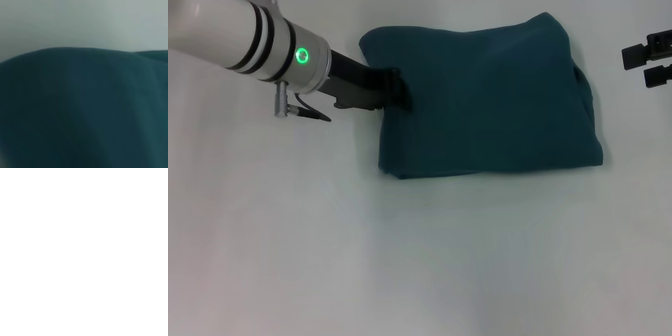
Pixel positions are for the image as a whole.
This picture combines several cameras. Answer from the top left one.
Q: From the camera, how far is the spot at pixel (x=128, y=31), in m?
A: about 0.294 m
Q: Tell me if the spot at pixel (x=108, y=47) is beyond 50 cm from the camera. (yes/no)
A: no
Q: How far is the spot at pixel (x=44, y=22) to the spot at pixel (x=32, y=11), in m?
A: about 0.009 m
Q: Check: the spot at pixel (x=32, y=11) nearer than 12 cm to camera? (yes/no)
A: no
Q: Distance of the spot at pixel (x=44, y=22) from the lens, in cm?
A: about 25.3 cm
